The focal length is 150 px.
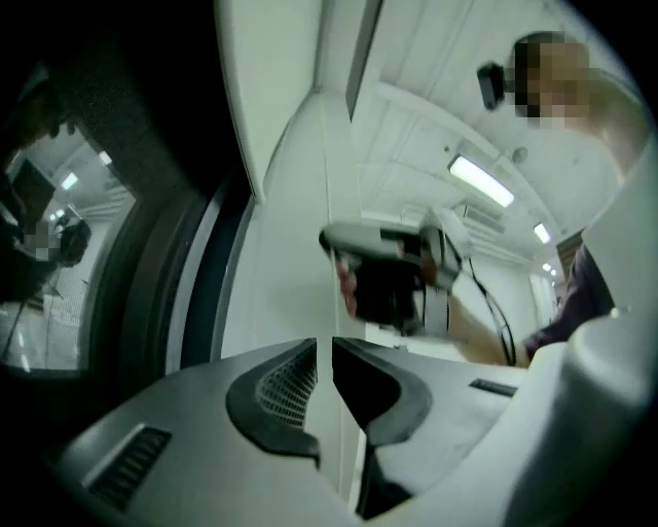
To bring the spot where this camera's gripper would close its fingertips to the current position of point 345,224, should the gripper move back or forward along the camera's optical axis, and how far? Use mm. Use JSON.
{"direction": "forward", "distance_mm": 45}

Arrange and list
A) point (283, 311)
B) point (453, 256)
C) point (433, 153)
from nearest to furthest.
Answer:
point (453, 256), point (283, 311), point (433, 153)

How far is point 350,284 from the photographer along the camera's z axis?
0.18m

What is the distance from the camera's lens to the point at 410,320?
0.467 feet

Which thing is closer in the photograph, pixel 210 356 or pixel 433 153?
pixel 210 356

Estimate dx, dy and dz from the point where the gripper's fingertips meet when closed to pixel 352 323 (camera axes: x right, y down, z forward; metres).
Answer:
(0.030, 0.051, 0.143)

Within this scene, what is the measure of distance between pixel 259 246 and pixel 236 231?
0.173 feet

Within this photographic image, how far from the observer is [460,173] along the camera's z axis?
119.4cm

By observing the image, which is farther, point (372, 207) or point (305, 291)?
point (372, 207)

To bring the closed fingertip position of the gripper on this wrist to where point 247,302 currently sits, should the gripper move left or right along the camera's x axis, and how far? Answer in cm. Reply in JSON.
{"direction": "left", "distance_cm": 14.8}

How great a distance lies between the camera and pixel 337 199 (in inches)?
13.58

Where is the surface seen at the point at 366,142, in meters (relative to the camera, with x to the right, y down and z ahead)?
(0.386, -1.263, 1.367)

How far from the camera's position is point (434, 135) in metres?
1.18

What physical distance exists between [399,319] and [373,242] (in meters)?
0.09

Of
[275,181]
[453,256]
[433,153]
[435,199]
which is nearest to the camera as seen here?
[453,256]

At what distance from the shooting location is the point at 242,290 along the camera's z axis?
0.812 ft

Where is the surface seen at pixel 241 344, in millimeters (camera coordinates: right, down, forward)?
(-144, 133, 216)

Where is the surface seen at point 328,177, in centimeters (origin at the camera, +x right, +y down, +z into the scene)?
(-0.3, -21.9, 36.9)

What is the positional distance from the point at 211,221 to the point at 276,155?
0.29m

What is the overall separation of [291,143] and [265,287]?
448 millimetres

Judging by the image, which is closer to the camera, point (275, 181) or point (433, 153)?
point (275, 181)

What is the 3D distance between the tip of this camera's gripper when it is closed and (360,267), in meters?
0.09

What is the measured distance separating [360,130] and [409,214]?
4.385 ft

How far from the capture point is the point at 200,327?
0.604 feet

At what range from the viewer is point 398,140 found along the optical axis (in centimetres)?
130.5

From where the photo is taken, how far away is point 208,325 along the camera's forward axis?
0.19m

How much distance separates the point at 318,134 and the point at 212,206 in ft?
1.50
